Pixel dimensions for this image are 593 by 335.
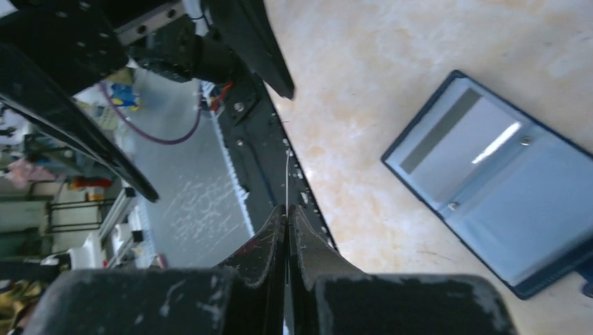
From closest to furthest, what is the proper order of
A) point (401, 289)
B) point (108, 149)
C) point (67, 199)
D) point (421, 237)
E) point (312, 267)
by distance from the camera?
1. point (401, 289)
2. point (312, 267)
3. point (108, 149)
4. point (421, 237)
5. point (67, 199)

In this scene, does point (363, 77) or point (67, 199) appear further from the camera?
point (67, 199)

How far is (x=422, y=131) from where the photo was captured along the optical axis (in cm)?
26.5

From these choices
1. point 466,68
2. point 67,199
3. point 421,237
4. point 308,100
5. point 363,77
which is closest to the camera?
point 466,68

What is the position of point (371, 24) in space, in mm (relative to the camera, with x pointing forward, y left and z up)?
(314, -78, 152)

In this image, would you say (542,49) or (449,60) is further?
(449,60)

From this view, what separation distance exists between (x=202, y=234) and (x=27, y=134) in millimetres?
2809

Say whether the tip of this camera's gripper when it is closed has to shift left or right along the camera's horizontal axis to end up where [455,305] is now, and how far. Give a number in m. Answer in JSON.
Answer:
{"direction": "right", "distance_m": 0.020}

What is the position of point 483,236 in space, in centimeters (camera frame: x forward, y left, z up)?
(23.1, -14.4, -5.2)

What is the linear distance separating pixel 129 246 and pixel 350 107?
652 mm

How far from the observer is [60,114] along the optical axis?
4.65 inches

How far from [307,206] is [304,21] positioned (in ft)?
0.762

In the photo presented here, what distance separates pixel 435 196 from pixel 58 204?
13.426ft

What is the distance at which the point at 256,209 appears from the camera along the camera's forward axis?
42.9 cm

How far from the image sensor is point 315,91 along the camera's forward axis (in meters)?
0.366

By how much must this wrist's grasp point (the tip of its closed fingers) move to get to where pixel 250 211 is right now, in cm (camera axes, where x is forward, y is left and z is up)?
(28.8, 6.3, -4.1)

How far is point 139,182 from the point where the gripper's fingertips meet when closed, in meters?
0.071

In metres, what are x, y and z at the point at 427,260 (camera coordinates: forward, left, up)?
(0.269, -0.117, -0.082)

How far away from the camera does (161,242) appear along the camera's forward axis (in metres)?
0.649

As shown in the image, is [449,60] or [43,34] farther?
[449,60]

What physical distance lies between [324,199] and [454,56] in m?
0.193

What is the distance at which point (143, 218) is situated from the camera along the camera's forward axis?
2.377ft

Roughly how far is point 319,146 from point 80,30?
10.12 inches

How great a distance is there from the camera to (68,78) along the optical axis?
15.3cm

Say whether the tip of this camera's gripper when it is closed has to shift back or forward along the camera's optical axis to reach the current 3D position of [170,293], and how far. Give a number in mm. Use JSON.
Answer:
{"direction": "back", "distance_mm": 117}

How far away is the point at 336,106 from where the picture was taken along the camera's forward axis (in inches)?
13.51

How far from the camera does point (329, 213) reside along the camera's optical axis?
0.347m
